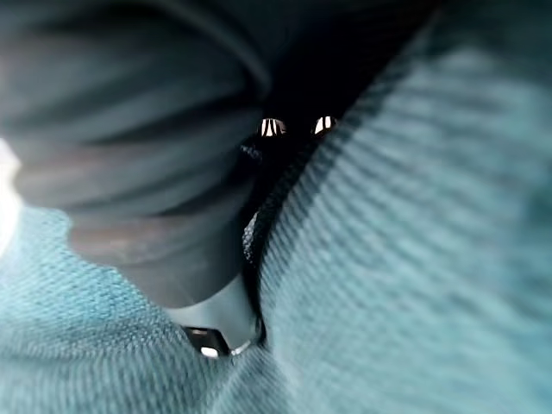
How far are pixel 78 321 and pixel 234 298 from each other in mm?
55

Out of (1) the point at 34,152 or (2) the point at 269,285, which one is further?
(2) the point at 269,285

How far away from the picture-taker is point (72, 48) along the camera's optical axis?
0.111 feet

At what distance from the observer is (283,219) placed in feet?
0.213

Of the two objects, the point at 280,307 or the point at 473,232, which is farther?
the point at 280,307

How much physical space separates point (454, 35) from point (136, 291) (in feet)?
0.365

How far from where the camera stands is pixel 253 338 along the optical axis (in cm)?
8.4

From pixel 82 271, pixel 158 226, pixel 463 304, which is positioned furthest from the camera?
pixel 82 271

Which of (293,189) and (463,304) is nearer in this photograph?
(463,304)

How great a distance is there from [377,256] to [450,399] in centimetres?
2.1

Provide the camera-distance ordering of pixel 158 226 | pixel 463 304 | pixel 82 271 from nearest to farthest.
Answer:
pixel 463 304
pixel 158 226
pixel 82 271

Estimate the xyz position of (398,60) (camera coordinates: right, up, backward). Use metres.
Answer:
(0.023, 0.028, -0.046)

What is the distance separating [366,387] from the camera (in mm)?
49

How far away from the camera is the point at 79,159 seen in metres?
0.045

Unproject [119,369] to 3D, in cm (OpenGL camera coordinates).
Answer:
(-4.6, -4.7, -8.0)

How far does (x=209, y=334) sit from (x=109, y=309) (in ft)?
0.122

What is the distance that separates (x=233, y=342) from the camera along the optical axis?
83 millimetres

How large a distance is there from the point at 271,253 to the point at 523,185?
0.050 metres

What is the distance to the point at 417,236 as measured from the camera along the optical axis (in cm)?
4.0

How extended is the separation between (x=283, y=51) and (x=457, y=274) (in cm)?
5.8

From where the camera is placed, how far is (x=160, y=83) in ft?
0.133

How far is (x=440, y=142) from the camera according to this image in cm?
7.4

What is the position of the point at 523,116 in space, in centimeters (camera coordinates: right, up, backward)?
(6.0, 2.4, -6.0)
